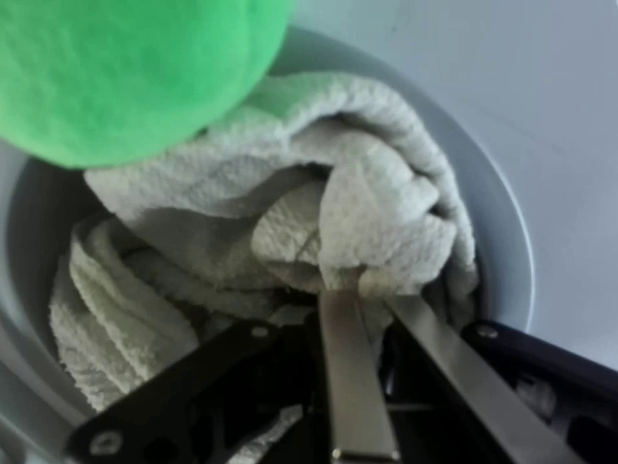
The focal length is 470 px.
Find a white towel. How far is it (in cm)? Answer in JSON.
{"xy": [302, 200], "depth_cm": 11.1}
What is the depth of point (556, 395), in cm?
10.6
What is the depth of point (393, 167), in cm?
9.9
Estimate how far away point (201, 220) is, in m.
0.122
